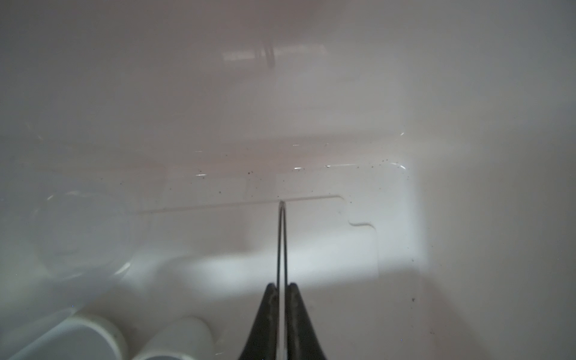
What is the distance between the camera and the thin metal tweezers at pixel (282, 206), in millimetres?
136 millimetres.
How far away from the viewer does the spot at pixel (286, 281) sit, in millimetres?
135 millimetres.
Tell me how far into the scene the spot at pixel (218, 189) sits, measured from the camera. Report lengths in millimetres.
132 millimetres.
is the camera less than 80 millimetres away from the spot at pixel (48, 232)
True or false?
False.
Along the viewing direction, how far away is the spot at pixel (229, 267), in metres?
0.132 metres.
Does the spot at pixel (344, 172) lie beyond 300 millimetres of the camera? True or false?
False.
